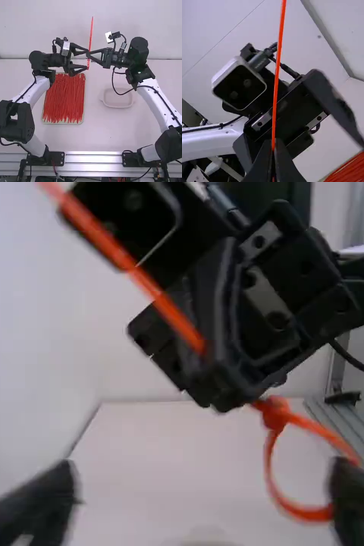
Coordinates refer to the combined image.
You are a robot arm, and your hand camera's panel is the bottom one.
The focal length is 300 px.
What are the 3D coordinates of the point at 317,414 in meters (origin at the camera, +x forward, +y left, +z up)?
(0.852, -0.402, -0.150)

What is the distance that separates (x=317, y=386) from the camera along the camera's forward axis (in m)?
0.986

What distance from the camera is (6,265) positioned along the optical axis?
23.87 inches

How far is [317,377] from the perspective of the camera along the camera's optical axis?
975mm

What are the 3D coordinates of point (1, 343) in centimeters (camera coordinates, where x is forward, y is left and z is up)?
(57.8, 34.1, 3.9)

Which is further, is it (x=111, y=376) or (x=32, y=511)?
(x=111, y=376)

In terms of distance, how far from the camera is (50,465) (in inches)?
28.06

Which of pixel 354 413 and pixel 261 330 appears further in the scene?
pixel 354 413

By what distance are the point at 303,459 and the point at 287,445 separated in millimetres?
65

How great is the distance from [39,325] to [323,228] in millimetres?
787

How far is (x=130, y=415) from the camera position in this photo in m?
0.958

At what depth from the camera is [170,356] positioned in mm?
159

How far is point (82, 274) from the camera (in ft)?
2.908

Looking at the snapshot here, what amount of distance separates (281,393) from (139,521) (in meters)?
0.641

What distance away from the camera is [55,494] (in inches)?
3.37

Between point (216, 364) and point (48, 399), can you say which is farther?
point (48, 399)

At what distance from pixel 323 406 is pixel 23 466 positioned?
0.805 m
